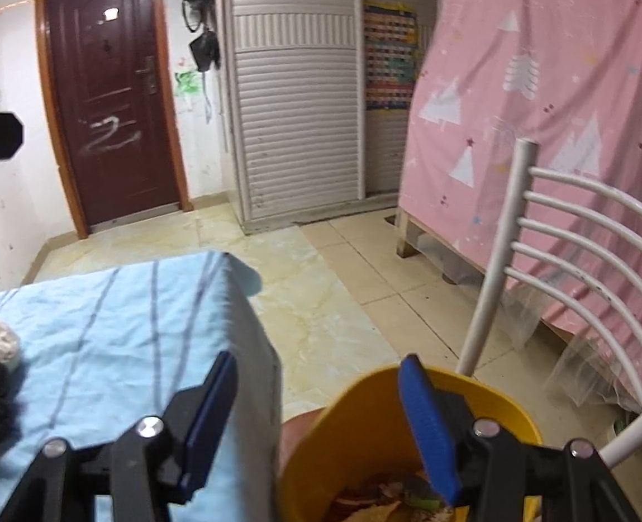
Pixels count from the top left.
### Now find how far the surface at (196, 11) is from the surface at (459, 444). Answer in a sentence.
In the real scene, the surface at (459, 444) and the surface at (196, 11) are separated by 2.03 metres, point to point.

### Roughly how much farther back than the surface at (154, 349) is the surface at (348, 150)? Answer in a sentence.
The difference in camera distance, the surface at (348, 150) minus the surface at (154, 349), is 1.74 metres.

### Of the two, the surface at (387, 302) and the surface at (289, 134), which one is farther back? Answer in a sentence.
Depth comparison of the surface at (387, 302) and the surface at (289, 134): the farther is the surface at (289, 134).

